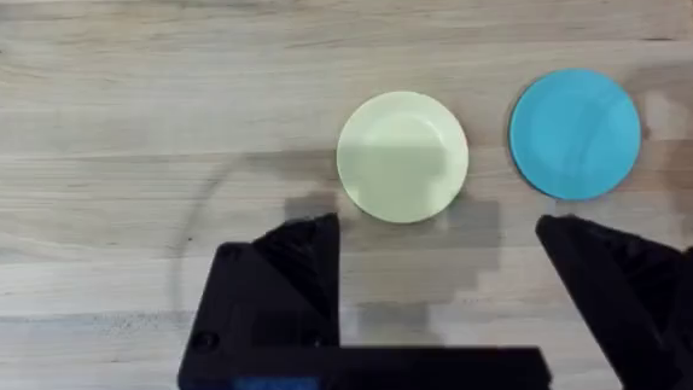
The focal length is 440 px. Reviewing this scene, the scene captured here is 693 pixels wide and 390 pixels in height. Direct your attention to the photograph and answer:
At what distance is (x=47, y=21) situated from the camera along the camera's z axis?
0.381 m

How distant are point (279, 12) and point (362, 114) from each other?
0.116 m

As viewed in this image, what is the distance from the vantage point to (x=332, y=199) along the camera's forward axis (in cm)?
39.0

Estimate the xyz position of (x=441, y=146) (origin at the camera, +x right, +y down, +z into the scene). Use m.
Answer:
(0.084, -0.043, 0.389)

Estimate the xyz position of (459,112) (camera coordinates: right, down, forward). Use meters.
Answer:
(0.101, -0.073, 0.394)

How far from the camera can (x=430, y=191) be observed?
39.1cm

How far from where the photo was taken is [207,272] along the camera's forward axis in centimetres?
38.7

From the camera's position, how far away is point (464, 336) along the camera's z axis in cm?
39.5

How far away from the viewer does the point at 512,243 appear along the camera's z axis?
0.396 meters

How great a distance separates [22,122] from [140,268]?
0.165 meters

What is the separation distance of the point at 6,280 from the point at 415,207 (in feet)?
1.200

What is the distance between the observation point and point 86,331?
384mm

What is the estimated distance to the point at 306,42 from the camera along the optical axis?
389 mm

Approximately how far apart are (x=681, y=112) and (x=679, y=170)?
0.052m

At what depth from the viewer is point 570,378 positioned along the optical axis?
1.307ft

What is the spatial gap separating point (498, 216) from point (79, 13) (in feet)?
1.351

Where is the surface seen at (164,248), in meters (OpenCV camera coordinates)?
(-0.160, 0.047, 0.386)

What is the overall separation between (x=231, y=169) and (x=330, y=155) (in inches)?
3.49
